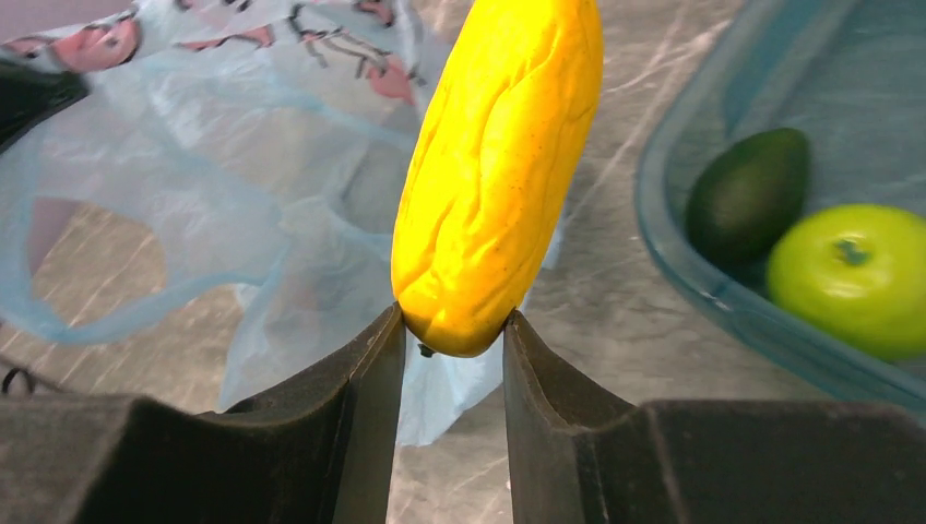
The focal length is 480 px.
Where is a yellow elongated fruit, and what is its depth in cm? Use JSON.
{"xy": [512, 106], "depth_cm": 12.1}
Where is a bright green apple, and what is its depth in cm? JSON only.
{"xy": [846, 262], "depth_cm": 21.3}
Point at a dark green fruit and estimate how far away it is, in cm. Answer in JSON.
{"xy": [744, 210], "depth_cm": 25.8}
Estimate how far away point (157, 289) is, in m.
0.500
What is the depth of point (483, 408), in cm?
32.3
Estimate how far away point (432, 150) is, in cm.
13.1
